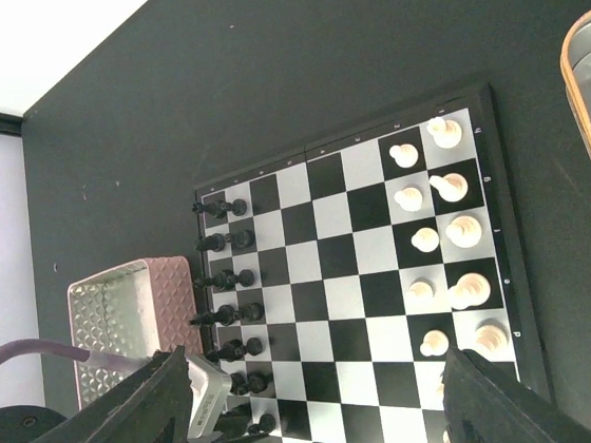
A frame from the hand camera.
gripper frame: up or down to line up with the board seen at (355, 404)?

Down.

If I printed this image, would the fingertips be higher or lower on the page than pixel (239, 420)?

Higher.

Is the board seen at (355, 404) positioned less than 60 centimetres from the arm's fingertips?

Yes.

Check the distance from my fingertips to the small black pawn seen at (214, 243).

298 millimetres.

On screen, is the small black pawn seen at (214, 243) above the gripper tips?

Yes.

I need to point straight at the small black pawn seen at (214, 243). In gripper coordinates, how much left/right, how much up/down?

Left by 91 millimetres / down by 106 millimetres.

